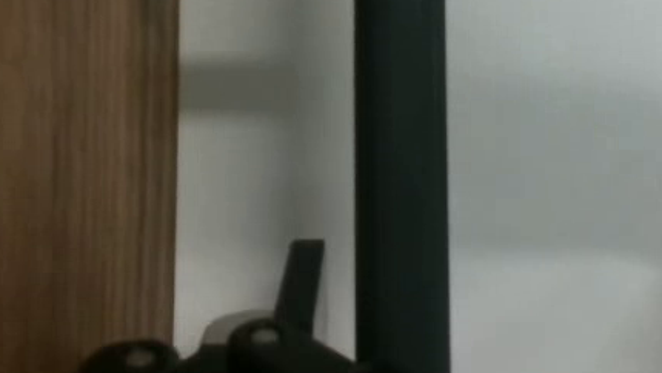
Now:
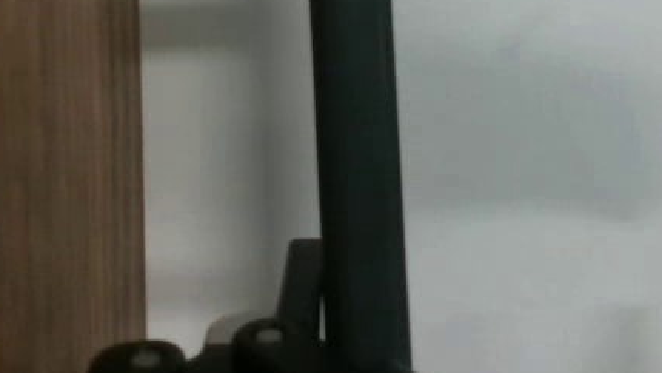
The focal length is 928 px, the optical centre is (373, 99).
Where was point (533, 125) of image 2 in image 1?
out of view
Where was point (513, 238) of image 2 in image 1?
out of view
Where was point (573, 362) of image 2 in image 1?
out of view
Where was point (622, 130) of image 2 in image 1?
out of view
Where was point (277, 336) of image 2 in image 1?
on the gripper
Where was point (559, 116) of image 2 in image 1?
out of view
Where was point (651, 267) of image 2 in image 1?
out of view
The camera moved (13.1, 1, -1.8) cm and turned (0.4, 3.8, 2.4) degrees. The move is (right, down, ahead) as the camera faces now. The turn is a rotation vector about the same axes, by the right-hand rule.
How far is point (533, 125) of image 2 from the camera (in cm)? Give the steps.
Match in image 1: out of view, so can't triangulate
Estimated depth: about 24.6 cm
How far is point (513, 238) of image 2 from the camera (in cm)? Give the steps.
Match in image 1: out of view, so can't triangulate
Estimated depth: about 24.4 cm
